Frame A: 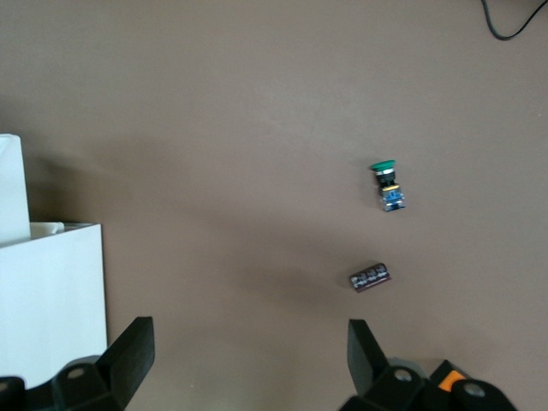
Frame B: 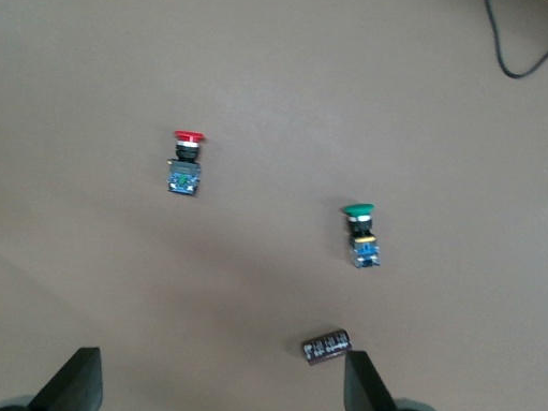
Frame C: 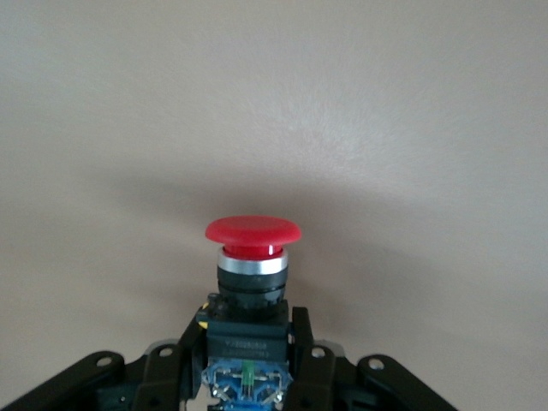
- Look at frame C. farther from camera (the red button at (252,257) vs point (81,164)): Point (81,164).
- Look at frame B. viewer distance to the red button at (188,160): 52.5 centimetres.
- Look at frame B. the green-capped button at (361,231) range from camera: 53.1 centimetres.
